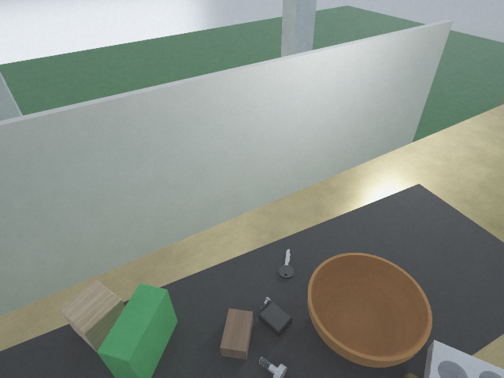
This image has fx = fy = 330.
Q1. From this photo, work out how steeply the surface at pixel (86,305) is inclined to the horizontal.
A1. 0 degrees

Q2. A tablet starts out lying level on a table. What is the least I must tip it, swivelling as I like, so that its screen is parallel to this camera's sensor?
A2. 50 degrees

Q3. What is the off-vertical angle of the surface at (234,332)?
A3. 90 degrees

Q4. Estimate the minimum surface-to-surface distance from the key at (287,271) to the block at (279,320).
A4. 4.6 centimeters

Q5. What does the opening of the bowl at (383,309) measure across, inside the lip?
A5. 12.6 centimeters

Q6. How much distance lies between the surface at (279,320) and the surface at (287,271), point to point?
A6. 8.0 centimeters

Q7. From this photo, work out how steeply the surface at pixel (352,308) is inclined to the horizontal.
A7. 0 degrees

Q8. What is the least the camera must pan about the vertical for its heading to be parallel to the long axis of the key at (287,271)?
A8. 2 degrees

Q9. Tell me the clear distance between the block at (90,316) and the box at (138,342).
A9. 2.1 centimeters

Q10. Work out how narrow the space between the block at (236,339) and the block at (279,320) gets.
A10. 0.7 centimeters

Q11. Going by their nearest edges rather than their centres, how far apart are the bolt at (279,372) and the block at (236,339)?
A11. 1.6 centimeters

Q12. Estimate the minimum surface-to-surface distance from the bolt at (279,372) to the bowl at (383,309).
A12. 4.8 centimeters

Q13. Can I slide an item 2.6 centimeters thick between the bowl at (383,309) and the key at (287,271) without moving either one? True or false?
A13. True

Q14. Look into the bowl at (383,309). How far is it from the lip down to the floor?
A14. 4.5 centimeters

